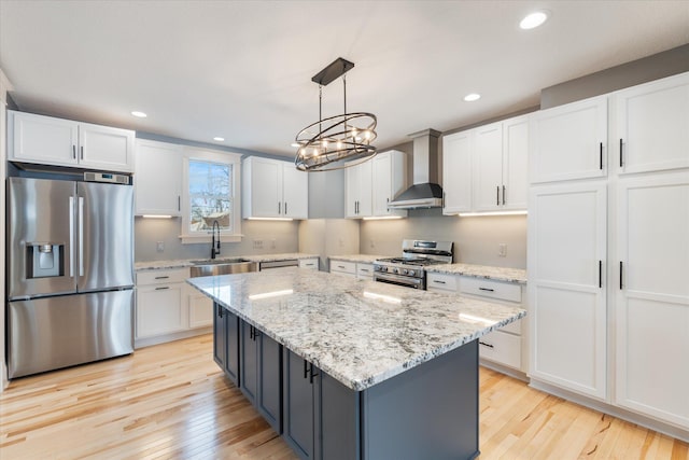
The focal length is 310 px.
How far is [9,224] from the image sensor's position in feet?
8.68

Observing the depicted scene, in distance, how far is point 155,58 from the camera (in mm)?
2148

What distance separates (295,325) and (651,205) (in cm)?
235

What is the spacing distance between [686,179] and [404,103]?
2082mm

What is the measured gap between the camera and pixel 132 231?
323 cm

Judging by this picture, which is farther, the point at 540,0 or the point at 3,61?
the point at 3,61

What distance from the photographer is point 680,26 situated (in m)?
1.84

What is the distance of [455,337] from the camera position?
4.05ft

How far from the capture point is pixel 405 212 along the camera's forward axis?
4.30 meters

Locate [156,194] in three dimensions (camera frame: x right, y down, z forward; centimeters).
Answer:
(-231, -44, 376)

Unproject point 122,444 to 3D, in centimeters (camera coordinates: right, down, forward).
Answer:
(-139, 134, 191)

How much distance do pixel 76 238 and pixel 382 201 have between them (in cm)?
343

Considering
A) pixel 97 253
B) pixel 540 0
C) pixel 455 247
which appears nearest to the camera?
pixel 540 0

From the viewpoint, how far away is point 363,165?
4.55m

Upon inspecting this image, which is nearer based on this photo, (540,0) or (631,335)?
(540,0)

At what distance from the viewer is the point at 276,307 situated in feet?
5.66

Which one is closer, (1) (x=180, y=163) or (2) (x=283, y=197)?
(1) (x=180, y=163)

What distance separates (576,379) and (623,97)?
203 centimetres

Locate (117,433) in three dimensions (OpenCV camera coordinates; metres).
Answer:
(-1.49, 1.34, 2.01)

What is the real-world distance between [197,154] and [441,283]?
3.54 meters

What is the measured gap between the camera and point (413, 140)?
158 inches

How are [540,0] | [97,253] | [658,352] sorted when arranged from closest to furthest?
[540,0] < [658,352] < [97,253]

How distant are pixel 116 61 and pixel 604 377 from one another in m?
4.12
